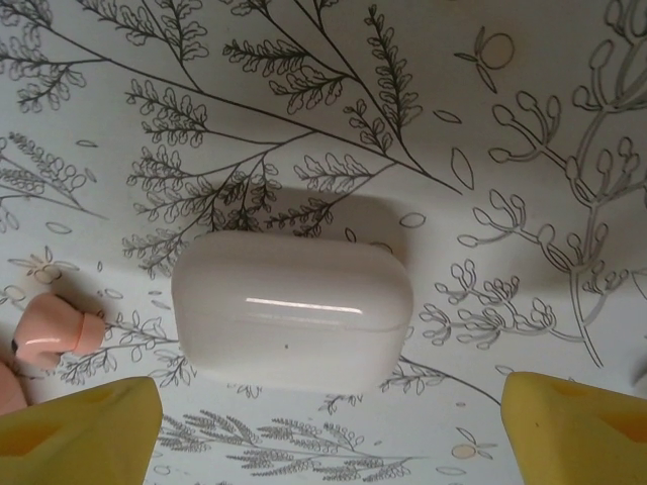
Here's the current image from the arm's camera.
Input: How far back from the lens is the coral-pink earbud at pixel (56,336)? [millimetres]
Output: 108 millimetres.
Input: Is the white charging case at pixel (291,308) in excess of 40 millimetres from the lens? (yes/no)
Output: Yes.
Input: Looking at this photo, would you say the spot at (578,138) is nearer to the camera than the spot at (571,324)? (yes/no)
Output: Yes.
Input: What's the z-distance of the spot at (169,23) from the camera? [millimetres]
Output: 82 millimetres.
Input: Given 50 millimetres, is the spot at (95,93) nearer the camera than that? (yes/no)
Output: No.
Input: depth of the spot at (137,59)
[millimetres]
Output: 85 millimetres.
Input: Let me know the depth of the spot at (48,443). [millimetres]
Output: 63 millimetres.
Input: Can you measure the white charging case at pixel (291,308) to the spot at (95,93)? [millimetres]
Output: 66 millimetres.
